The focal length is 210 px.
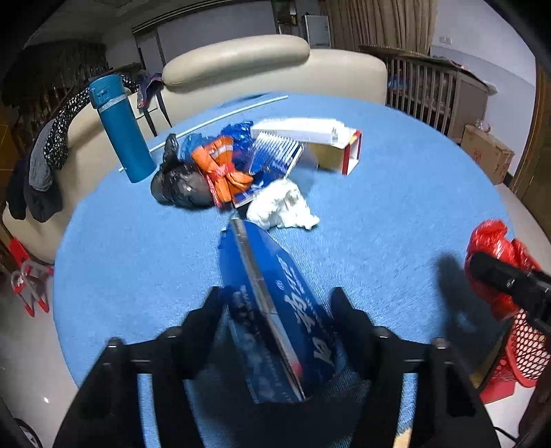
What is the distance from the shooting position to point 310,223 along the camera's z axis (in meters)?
0.19

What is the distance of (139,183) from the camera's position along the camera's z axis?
0.33 m

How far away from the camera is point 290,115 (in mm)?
450

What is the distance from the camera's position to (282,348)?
2.96 inches

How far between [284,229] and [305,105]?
1.556 feet

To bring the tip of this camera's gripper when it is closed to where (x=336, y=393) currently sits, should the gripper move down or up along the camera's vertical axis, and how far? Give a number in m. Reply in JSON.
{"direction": "down", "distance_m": 0.067}

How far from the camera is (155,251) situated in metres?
0.21

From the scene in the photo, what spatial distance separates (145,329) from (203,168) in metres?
0.17

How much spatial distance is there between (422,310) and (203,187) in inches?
9.40

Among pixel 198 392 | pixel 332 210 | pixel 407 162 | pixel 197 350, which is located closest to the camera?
pixel 197 350

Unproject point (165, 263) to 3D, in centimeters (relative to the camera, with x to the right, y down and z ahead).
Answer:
(-11.3, 2.8, 19.6)

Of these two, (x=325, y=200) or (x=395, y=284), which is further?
(x=325, y=200)

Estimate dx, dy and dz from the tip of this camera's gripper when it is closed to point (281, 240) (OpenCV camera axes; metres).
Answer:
(0.007, -0.031, 0.066)

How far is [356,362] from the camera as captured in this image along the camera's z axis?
0.229ft

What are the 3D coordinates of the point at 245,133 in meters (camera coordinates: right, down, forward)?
(-0.039, -0.135, 0.253)

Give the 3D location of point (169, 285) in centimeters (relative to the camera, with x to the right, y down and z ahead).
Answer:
(-9.9, 4.6, 17.8)

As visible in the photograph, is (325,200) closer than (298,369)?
No

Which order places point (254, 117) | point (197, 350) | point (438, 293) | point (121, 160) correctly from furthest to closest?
point (254, 117)
point (121, 160)
point (438, 293)
point (197, 350)

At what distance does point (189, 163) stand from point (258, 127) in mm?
97

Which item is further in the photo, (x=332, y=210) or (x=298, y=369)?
(x=332, y=210)

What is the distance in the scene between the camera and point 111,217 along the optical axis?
0.28 metres

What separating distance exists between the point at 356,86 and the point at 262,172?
738 mm

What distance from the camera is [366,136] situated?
1.092 feet

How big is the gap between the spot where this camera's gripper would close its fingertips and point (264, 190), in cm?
9.1

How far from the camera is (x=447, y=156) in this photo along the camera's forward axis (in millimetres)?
275

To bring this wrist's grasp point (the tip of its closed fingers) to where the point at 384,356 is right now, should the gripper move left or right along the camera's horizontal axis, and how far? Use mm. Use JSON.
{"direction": "right", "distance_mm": 39}

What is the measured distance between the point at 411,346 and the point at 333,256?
11.8cm
